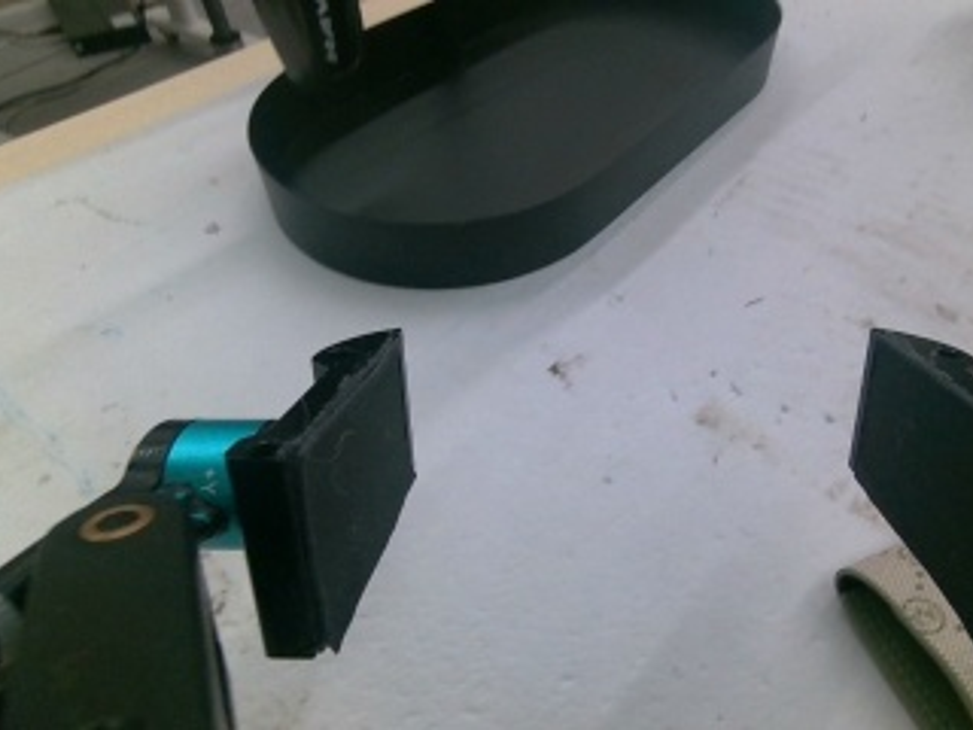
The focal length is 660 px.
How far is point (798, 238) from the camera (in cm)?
26.9
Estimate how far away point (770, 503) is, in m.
0.189
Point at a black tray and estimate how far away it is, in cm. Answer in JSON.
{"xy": [533, 104], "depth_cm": 33.2}
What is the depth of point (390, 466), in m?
0.095
